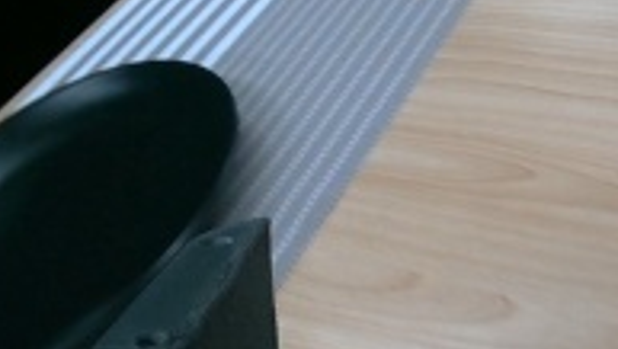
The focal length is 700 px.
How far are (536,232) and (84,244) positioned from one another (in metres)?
0.232

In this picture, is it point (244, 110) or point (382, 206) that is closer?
point (382, 206)

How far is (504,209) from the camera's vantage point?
27.3 cm

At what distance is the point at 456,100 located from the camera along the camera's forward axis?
1.093 ft

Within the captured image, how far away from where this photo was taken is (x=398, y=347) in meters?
0.250

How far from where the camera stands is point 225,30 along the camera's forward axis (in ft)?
1.577

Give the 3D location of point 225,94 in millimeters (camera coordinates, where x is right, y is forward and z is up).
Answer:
(-41, 372, 40)

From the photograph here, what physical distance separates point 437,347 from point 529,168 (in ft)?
0.292

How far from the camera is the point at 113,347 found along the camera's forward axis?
72mm

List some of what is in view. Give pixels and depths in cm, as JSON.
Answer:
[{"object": "mat", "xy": [305, 91], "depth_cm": 39.2}]

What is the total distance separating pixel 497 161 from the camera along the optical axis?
0.962ft

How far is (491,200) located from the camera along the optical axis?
0.916 feet

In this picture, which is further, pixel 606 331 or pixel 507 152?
pixel 507 152

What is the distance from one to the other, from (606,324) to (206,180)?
0.204 meters

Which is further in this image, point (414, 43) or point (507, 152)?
point (414, 43)

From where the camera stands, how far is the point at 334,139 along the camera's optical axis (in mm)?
352

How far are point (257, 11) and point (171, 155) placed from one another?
0.137 metres

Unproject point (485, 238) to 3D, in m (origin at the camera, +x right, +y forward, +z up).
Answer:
(0.069, 0.267, -0.025)
